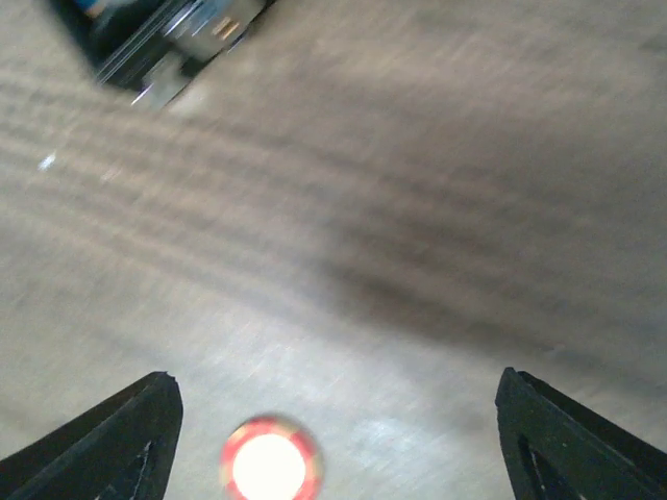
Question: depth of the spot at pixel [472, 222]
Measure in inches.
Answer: 5.4 in

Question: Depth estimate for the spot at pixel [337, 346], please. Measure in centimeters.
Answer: 15.2 cm

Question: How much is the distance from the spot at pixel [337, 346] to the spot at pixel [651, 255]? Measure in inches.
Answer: 4.2 in

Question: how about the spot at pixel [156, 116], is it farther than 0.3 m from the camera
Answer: no

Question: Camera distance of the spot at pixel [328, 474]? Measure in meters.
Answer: 0.155 m

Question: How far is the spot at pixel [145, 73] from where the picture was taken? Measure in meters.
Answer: 0.137 m

